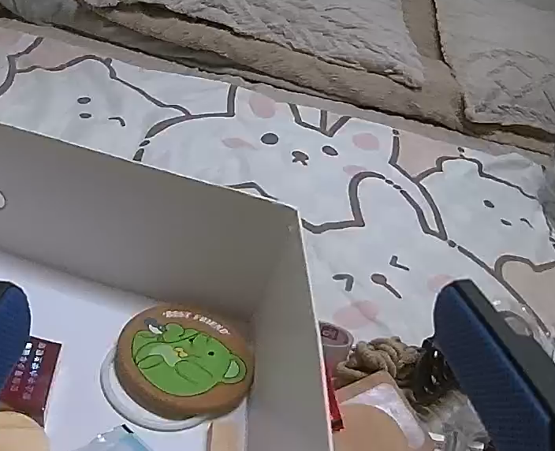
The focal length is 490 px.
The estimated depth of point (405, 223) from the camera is 57.3 centimetres.
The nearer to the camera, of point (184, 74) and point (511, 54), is point (184, 74).
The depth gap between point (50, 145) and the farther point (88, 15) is 44.8 centimetres.
